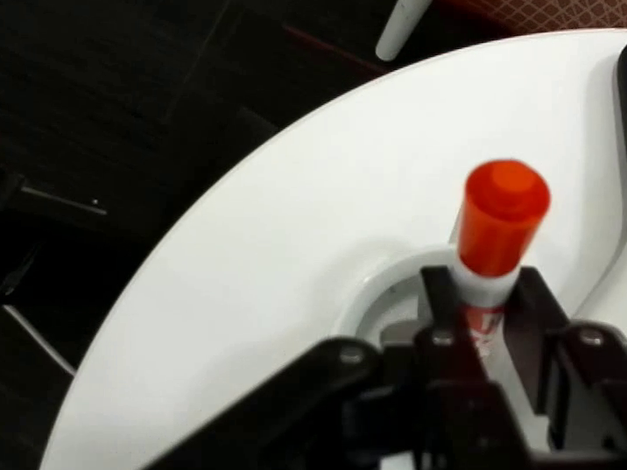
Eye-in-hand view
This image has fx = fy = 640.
the cap physical width = 1.6 centimeters
